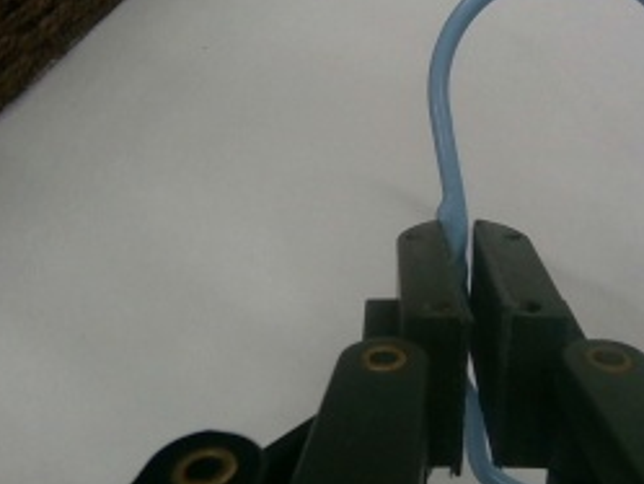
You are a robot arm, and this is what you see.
For this image, determine the depth of pixel 182,260.
(a) 140 mm
(b) 201 mm
Answer: (b)
For this image, determine the depth of pixel 397,200.
(a) 40 mm
(b) 410 mm
(c) 87 mm
(d) 189 mm
Answer: (d)
I need to know which of pixel 177,81 and pixel 487,355 is farther from the camera.
(a) pixel 487,355
(b) pixel 177,81
Answer: (b)
Which one's nearer, pixel 73,394 or pixel 435,9?
(a) pixel 73,394
(b) pixel 435,9
Answer: (a)
